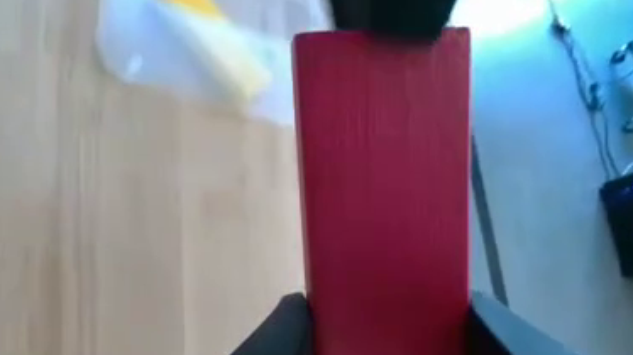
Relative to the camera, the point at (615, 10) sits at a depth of 368.6 cm.
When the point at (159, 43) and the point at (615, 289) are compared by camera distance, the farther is the point at (615, 289).
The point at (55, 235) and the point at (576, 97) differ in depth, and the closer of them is the point at (55, 235).
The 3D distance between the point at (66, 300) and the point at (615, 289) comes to 264.5 cm.
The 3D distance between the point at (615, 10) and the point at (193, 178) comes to 408.8 cm.
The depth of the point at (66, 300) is 26.9 cm.
